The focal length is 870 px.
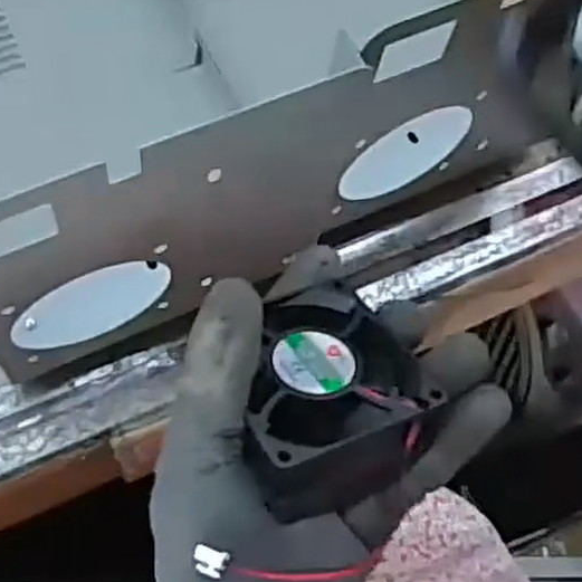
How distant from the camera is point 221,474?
11.13 inches

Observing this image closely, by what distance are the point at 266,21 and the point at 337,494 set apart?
27.9 centimetres

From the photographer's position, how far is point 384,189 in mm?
435

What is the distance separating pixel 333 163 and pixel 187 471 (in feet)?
0.452

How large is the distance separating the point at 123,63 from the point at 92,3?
4.3 cm

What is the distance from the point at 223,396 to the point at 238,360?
0.012 m

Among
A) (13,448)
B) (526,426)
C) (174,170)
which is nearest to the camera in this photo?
(174,170)

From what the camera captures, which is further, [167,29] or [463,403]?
[167,29]

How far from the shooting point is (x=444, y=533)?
20.18 inches

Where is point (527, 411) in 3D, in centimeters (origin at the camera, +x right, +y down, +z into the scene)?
(21.9, 11.1, 83.5)

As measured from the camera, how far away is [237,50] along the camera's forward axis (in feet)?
1.538

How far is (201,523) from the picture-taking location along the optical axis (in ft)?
0.913

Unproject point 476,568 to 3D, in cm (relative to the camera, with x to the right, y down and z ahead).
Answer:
(10.1, 15.2, 49.8)

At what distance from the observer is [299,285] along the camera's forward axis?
34.3cm

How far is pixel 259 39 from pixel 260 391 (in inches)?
9.74

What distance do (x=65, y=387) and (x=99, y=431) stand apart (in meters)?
0.027

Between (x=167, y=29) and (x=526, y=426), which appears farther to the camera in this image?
(x=526, y=426)

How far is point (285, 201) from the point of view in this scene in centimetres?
35.2

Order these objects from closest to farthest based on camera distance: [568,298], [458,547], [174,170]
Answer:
[174,170], [458,547], [568,298]

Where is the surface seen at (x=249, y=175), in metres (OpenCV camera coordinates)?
(-0.015, -0.042, 0.320)

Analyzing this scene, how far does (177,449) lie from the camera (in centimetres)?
28.5

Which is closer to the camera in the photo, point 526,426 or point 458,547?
point 458,547

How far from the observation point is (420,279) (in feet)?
1.469
